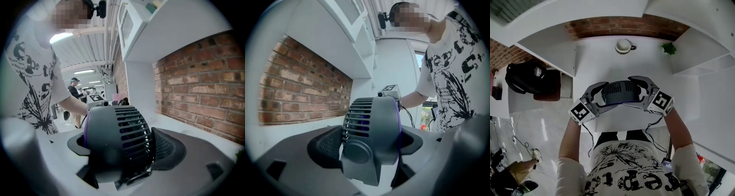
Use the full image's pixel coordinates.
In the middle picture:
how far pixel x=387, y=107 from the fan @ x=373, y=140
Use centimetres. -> 5.1 cm
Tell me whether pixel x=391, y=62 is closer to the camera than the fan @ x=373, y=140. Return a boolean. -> false
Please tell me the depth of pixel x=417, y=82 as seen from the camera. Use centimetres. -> 87.4 cm
